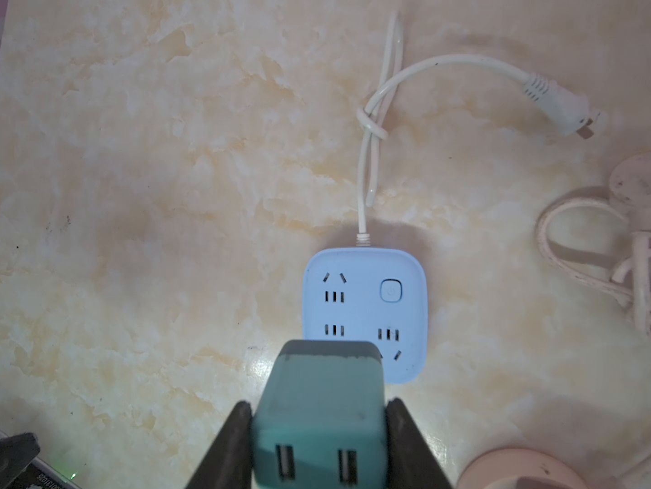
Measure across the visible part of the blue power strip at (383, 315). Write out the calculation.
Actual span ≈ 9.7 cm
Edges: (302, 315), (428, 315)
Span in pixels = 428 − 302 = 126 px
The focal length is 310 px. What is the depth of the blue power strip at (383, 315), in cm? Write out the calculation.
Depth = focal length × actual span ÷ span in pixels = 310 × 9.7 ÷ 126 = 23.9 cm
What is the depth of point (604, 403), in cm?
22.2
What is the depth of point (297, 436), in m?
0.085
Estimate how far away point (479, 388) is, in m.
0.244
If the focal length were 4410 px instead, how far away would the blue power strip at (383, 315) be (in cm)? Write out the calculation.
Depth = focal length × actual span ÷ span in pixels = 4410 × 9.7 ÷ 126 = 339.5 cm
